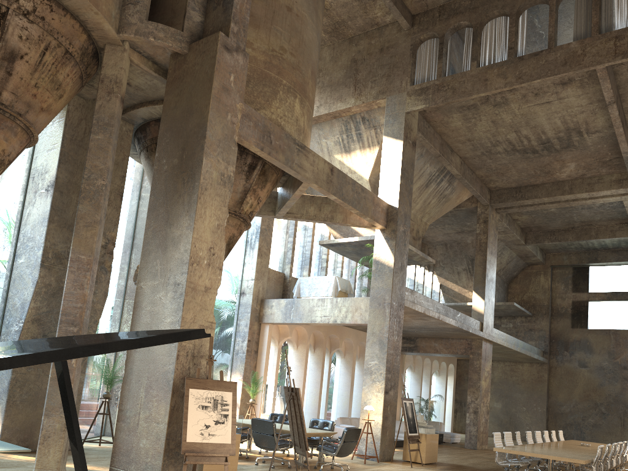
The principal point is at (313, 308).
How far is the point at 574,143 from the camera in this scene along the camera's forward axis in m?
15.8

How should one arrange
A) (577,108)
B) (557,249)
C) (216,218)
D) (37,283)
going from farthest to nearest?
(557,249) → (577,108) → (37,283) → (216,218)

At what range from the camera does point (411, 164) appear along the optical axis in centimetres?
1415

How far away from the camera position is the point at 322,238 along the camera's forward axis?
19.1 meters

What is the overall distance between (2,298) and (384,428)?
29752 mm

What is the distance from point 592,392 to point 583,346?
216 centimetres

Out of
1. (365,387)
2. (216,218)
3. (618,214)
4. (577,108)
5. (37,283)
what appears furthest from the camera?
(618,214)

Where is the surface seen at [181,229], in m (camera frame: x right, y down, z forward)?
(-1.84, -1.10, 7.46)

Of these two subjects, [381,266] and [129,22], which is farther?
[381,266]

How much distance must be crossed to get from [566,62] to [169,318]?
10228 mm

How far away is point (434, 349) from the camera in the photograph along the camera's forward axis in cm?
2006

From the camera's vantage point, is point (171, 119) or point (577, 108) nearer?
point (171, 119)

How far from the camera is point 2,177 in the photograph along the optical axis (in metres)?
42.2

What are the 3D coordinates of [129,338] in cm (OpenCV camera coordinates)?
(-23, 4, 68)

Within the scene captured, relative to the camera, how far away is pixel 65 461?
24.5ft

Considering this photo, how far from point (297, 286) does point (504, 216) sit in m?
10.3

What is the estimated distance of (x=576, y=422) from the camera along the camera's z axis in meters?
25.4

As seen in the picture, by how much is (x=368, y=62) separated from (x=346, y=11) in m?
1.41

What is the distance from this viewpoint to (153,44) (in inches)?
321

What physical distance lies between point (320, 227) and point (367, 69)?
140ft

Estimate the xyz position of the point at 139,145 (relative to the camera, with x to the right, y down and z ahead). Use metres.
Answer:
(-3.55, -3.32, 10.96)

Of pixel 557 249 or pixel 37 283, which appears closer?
pixel 37 283

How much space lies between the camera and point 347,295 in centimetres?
1604
